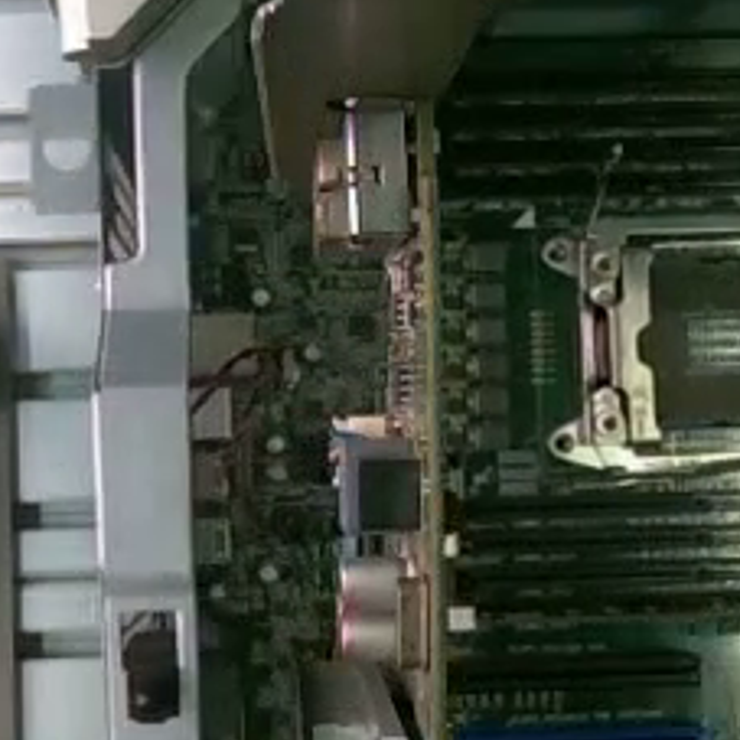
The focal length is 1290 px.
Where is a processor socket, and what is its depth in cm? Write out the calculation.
Position in the image: (718, 321)
Opposite edges: (712, 215), (721, 466)
Size in the image = sqrt((721 - 712)^2 + (466 - 215)^2) = 251 px
Physical size ≈ 7.4 cm
Depth = focal length * physical size / size in the image = 1290 * 7.4 / 251 = 38.0 cm
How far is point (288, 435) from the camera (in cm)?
37.7
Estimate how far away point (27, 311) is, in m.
0.397
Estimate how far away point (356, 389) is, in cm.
37.8
